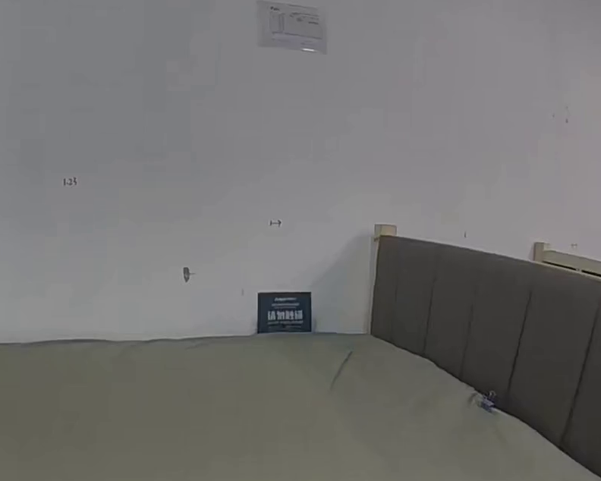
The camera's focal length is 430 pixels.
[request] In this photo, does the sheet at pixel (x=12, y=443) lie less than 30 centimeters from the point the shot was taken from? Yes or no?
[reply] no
